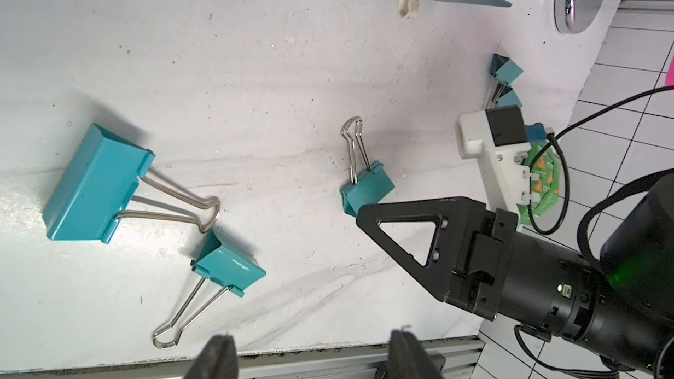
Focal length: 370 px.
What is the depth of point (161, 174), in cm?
22.1
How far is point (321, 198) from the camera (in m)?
0.321
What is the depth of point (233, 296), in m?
0.288
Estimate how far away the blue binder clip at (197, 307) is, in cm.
26.4
